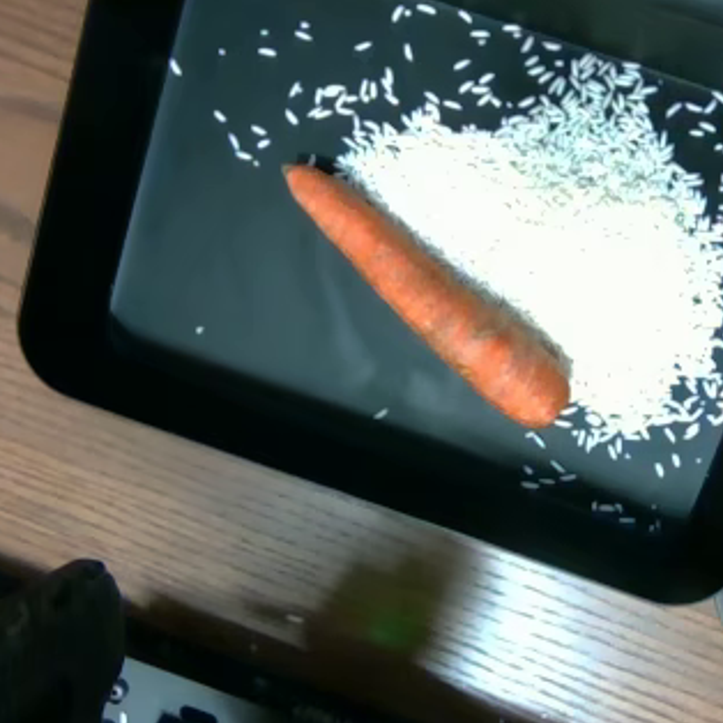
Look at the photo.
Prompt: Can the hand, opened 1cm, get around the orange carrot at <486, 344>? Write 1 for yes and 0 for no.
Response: 0

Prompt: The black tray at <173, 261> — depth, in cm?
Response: 29.9cm

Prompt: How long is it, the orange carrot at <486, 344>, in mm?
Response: 134mm

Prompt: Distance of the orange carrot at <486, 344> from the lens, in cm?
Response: 26.8cm

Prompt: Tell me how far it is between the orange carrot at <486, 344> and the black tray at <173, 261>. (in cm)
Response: 13.2cm

